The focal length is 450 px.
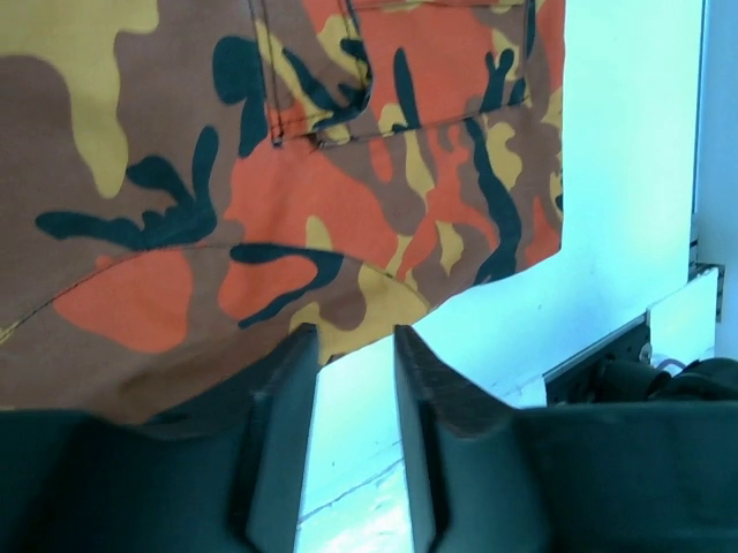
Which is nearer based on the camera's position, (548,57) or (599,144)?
(548,57)

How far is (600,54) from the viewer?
424mm

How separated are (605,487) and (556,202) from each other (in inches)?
15.18

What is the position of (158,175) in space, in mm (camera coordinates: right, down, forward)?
(-102, -51, 214)

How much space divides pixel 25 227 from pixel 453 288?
0.245 metres

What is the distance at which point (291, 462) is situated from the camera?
106mm

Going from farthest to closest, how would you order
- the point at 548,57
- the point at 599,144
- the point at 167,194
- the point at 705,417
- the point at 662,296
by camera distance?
the point at 662,296
the point at 599,144
the point at 548,57
the point at 167,194
the point at 705,417

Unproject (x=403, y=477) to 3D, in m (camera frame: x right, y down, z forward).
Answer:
(0.025, 0.161, 0.371)

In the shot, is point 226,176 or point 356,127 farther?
point 356,127

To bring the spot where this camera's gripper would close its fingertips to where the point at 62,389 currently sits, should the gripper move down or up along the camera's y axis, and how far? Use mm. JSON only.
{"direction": "down", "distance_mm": 32}

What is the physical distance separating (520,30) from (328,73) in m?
0.169

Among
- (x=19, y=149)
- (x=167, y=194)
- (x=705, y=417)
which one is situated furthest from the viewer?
(x=167, y=194)

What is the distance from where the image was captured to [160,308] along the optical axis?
0.739ft

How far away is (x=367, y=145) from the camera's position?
0.277 metres

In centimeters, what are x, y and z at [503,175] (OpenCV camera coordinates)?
(10.4, -8.5, 35.7)

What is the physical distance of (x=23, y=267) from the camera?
0.189m

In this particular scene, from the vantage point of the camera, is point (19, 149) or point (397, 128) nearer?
point (19, 149)

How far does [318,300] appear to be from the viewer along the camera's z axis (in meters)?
0.273

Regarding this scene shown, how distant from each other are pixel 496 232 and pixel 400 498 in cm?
23.1

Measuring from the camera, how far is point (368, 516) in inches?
14.08

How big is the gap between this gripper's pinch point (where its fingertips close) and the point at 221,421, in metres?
0.081

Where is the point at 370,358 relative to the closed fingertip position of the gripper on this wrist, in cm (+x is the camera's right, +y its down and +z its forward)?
(0.5, 4.0, 18.4)

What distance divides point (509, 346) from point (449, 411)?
366 mm

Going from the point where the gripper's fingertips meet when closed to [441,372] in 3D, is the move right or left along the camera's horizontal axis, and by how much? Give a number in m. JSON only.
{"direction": "right", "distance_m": 0.021}

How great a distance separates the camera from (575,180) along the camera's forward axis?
43.5cm

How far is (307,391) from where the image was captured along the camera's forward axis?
0.131m

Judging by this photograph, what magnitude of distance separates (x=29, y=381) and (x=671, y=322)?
0.685 m
